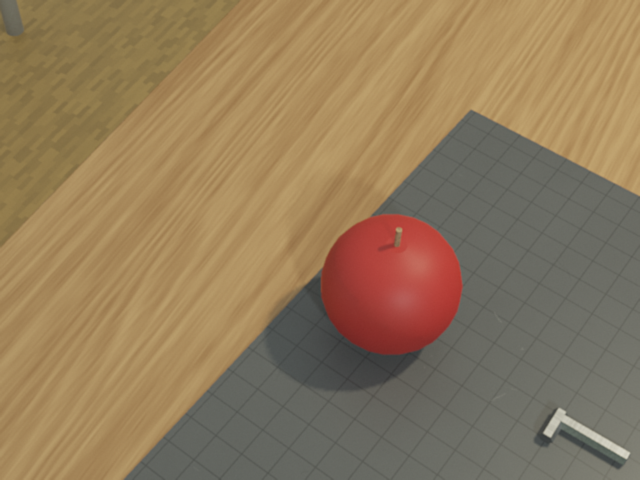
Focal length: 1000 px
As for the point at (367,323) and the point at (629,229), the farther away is the point at (629,229).
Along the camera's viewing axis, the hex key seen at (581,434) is 43 centimeters out.
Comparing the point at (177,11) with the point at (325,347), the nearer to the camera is the point at (325,347).
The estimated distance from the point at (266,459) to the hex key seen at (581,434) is 13 centimeters.
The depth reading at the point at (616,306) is 48 centimeters.
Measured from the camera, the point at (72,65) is 154 centimeters away.
